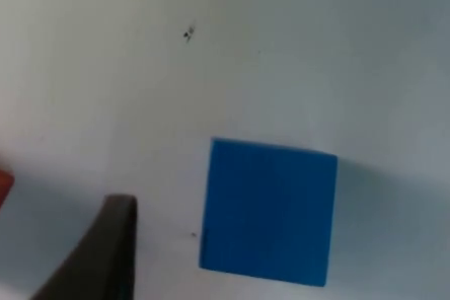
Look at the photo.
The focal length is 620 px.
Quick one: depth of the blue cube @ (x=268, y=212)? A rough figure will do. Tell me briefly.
The range from the camera to the blue cube @ (x=268, y=212) is 24cm.
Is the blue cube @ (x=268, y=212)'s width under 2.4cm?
No.
